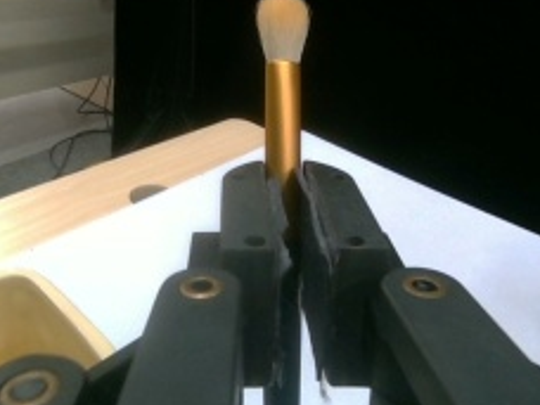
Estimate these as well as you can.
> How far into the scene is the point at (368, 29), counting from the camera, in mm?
1267
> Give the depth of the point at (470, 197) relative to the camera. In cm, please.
127.5
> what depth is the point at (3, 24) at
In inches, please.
56.2
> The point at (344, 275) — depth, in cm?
7.9
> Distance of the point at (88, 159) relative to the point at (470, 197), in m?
1.302
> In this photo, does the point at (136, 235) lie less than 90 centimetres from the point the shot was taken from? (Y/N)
Y
